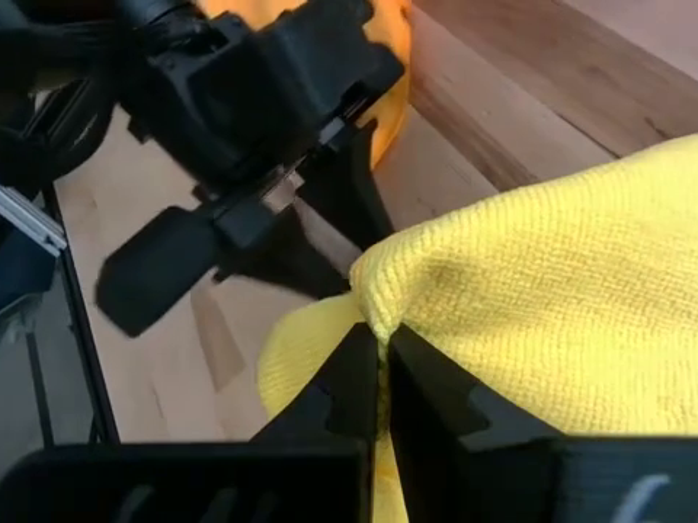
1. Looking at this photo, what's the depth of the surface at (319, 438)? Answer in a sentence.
Judging by eye, the surface at (319, 438) is 0.059 m from the camera.
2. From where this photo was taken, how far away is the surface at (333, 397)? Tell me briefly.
The surface at (333, 397) sits 0.070 m from the camera.
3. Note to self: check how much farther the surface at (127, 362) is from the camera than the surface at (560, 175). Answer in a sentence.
Compared with the surface at (560, 175), the surface at (127, 362) is farther from the lens by 0.137 m.
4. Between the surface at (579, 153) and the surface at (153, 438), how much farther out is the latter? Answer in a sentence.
Measured from the camera, the surface at (153, 438) sits behind the surface at (579, 153) by 0.105 m.
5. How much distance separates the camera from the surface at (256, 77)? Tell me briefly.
The surface at (256, 77) sits 0.147 m from the camera.
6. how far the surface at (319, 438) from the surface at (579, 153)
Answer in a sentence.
Between the surface at (319, 438) and the surface at (579, 153), the distance is 0.207 m.
